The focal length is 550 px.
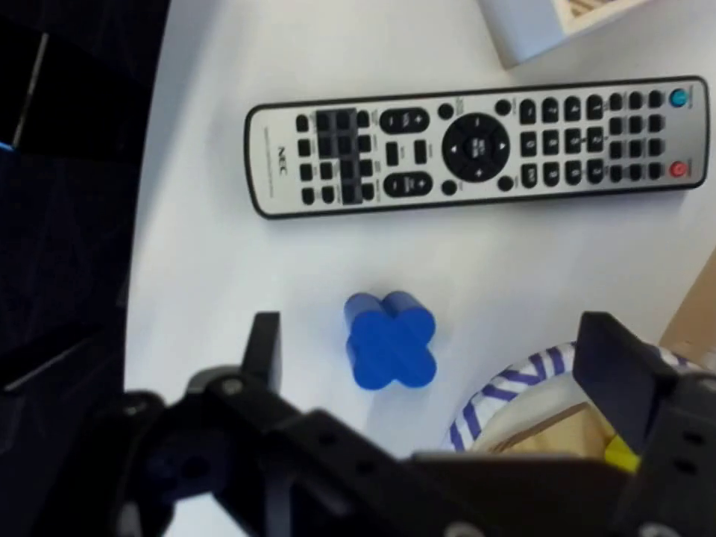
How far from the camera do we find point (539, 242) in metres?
0.275

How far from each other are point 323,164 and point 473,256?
0.089m

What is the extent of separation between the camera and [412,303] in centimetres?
24.1

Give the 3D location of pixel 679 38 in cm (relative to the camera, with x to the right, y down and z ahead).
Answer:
(15.0, -10.8, 26.8)

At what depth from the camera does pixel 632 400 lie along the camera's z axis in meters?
0.135

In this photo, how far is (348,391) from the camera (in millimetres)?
274

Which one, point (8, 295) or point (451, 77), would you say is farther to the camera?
point (8, 295)

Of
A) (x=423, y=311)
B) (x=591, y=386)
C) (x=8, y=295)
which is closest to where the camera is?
(x=591, y=386)

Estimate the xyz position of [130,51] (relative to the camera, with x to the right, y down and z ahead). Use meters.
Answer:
(-0.384, -0.366, 0.903)

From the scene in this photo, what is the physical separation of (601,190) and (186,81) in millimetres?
194

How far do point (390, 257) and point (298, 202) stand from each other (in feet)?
0.184

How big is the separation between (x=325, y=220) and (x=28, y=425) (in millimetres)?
983

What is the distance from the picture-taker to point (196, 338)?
10.31 inches

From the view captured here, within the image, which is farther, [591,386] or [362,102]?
[362,102]

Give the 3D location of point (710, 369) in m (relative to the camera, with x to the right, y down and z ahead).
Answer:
(0.154, 0.044, 0.251)

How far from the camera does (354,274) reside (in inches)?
10.49

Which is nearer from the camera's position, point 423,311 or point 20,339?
point 423,311

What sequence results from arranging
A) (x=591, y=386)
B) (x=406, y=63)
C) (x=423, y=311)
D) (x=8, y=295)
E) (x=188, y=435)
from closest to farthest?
1. (x=188, y=435)
2. (x=591, y=386)
3. (x=423, y=311)
4. (x=406, y=63)
5. (x=8, y=295)

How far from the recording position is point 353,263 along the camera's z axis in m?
0.266

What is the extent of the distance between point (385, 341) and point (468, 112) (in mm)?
106

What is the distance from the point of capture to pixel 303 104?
234mm

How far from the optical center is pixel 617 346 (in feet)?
0.461

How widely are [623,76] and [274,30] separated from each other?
0.165 m
